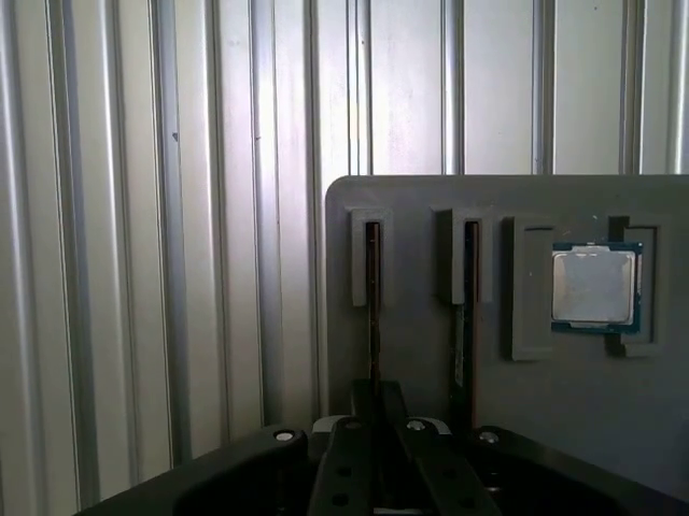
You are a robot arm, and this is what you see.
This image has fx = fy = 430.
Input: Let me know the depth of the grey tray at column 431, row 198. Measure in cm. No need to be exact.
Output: Its depth is about 17 centimeters.
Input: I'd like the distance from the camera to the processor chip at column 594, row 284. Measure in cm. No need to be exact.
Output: Around 17 centimeters.
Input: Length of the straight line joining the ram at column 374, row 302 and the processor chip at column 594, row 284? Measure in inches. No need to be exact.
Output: Roughly 3 inches in a straight line.
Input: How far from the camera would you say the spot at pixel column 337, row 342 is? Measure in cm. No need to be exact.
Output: 17 centimeters.
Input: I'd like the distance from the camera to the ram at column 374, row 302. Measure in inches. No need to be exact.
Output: Its depth is about 6 inches.
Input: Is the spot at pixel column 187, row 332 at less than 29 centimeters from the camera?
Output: Yes
